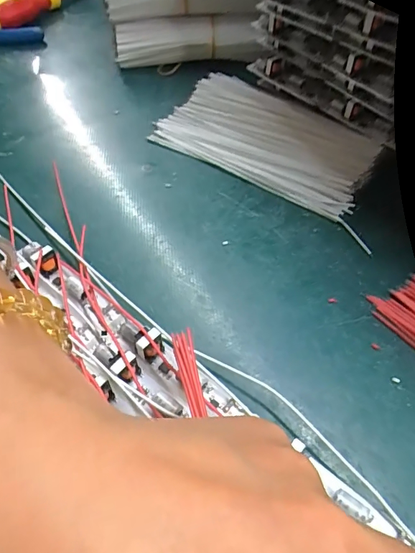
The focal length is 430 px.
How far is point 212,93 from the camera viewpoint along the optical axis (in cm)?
30.3

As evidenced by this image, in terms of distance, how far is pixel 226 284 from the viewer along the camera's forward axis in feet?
0.717

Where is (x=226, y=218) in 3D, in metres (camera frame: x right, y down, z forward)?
(0.011, -0.033, 0.247)

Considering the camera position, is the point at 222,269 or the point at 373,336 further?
the point at 222,269

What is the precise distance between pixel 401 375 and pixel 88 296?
150mm

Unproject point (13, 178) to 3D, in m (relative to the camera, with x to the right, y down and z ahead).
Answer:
(-0.123, -0.062, 0.271)

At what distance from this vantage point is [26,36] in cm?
36.0

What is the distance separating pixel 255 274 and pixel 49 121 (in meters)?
0.194

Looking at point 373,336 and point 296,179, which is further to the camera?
point 296,179

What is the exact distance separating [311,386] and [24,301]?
12.1cm

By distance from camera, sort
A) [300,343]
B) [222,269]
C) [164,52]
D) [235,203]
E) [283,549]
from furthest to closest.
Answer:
[164,52] → [235,203] → [222,269] → [300,343] → [283,549]

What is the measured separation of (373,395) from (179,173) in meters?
0.169

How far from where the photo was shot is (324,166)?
26.0 cm

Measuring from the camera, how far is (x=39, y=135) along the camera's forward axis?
0.964 feet

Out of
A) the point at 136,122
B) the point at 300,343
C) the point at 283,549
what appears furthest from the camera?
the point at 136,122

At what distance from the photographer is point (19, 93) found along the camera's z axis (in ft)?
1.060

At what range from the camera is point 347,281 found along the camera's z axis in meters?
0.219

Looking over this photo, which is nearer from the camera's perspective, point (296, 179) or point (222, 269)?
point (222, 269)

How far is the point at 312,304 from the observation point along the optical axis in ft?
0.693

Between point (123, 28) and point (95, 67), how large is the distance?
3.8 cm

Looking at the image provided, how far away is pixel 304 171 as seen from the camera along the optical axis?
0.853 ft

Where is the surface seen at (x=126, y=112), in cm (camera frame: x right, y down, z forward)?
(-5.9, -11.9, 30.9)

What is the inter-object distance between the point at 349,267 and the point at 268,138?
0.350 ft
